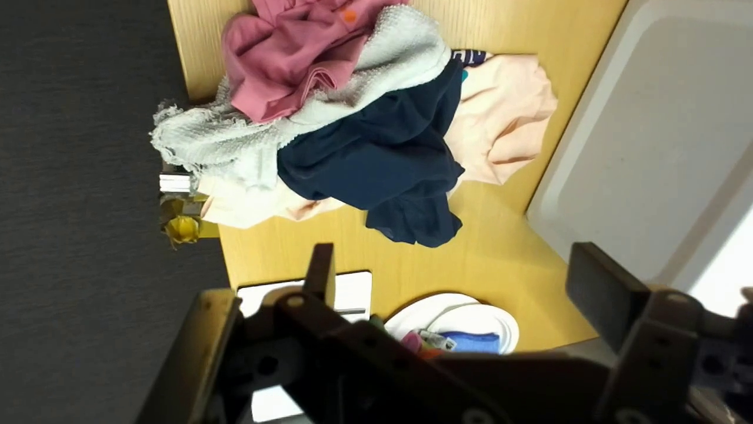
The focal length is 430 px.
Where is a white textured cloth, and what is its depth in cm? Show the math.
Pixel: (207, 140)
Edge pixels: (179, 164), (447, 46)
Apparent size = √((447 - 179)² + (164 - 46)²) = 293 px
Real size ≈ 31.1 cm
Depth = focal length · real size / apparent size = 430 · 31.1 / 293 = 45.6 cm
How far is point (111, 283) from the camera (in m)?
1.431
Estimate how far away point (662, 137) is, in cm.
46.9
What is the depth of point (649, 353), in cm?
8.6
